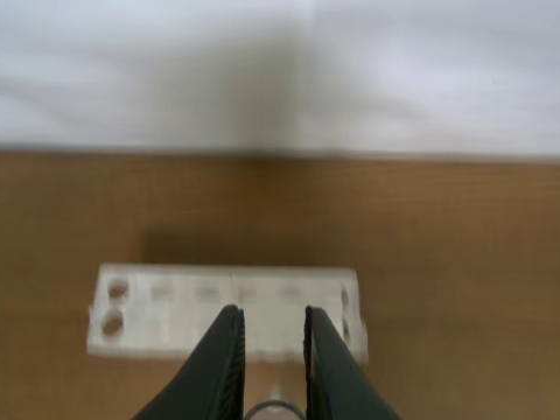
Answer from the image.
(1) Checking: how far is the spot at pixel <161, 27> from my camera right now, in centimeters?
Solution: 25.3 centimeters
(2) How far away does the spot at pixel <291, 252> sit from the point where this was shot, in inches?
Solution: 14.3 inches
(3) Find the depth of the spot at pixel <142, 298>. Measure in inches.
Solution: 10.2 inches
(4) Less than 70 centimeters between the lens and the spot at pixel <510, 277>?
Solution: Yes
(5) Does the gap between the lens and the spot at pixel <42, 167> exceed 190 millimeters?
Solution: Yes
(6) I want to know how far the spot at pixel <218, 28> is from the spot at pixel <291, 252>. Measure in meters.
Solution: 0.202 meters
